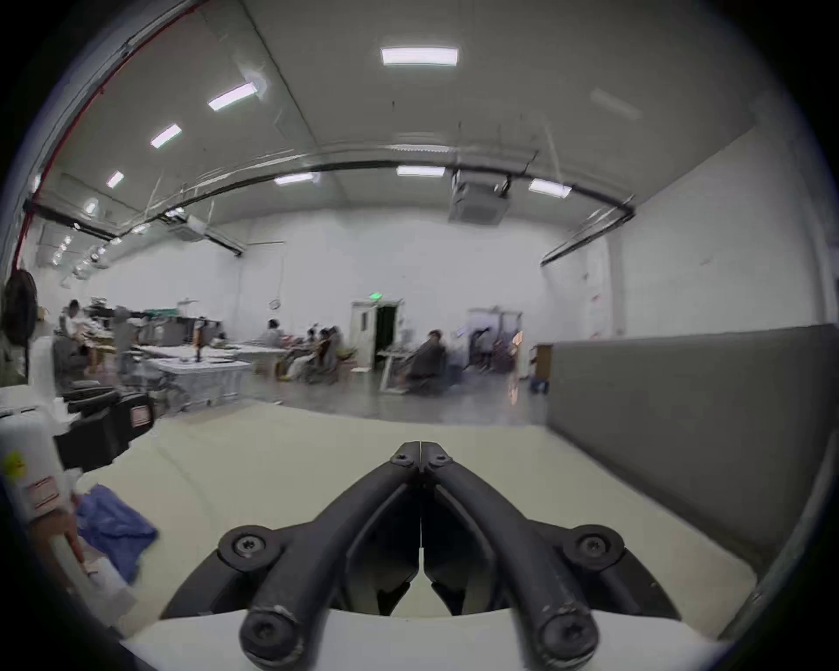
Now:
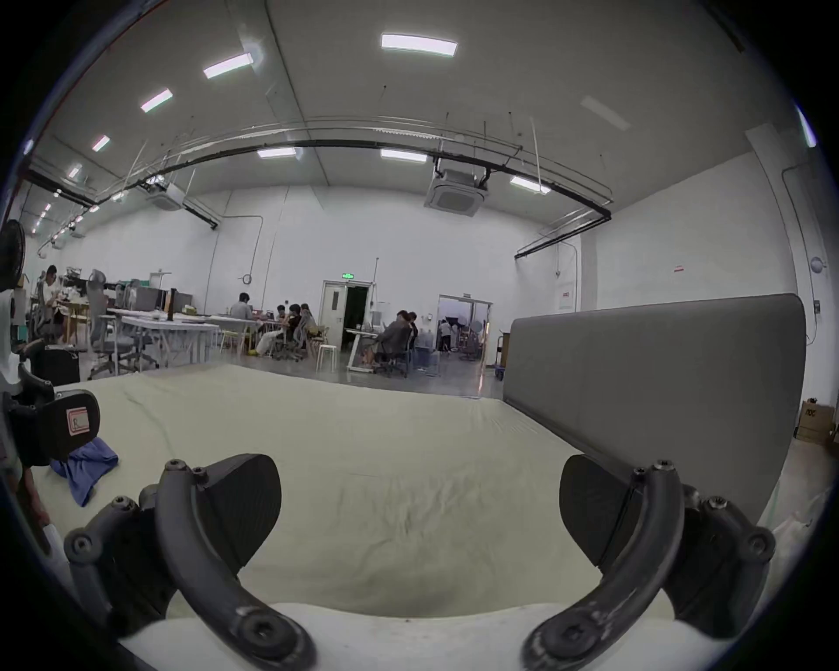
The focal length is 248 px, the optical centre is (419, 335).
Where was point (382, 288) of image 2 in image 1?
[409, 304]
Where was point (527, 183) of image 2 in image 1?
[548, 188]
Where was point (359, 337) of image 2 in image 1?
[391, 359]
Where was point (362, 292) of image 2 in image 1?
[391, 311]
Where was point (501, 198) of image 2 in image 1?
[524, 205]
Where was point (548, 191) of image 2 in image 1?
[569, 194]
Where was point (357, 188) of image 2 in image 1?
[377, 207]
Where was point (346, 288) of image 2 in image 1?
[375, 309]
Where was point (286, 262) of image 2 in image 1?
[313, 285]
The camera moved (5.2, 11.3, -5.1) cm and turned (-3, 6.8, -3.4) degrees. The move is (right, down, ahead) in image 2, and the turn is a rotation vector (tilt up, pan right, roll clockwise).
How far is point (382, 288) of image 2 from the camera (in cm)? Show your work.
In image 1: (409, 304)
Lens distortion: small
Without the rotation = (409, 304) rotated by (3, -6.8, 3.4) degrees = (381, 289)
Disparity in x = 381 - 382 = -1 px, too small to triangulate
Depth by eye ≈ 719.6 cm
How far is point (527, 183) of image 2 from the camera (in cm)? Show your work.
In image 1: (548, 188)
Lens distortion: too large to triangulate
Depth by eye ≈ 538.6 cm
